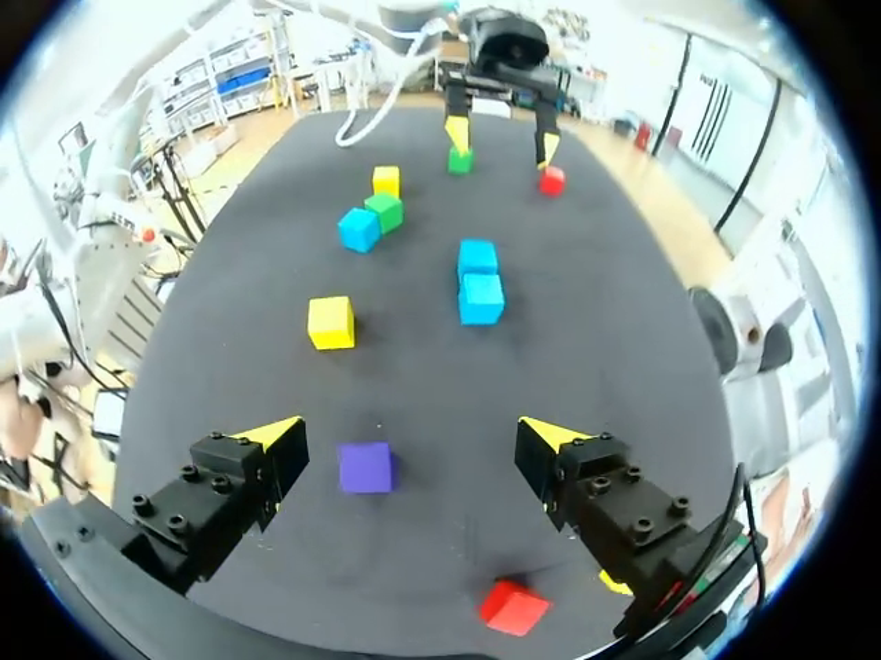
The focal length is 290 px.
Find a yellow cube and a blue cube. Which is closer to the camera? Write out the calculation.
Yellow cube: pixel (332, 316), depth: about 20.5 cm
Blue cube: pixel (359, 227), depth: about 26.0 cm
Depths: 20.5 < 26.0
Answer: yellow cube
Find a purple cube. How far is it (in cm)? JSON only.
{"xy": [365, 464], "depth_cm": 15.1}
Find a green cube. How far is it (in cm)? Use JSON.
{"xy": [383, 205], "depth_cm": 28.0}
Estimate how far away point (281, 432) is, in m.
0.09
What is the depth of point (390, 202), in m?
0.28
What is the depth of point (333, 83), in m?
2.65
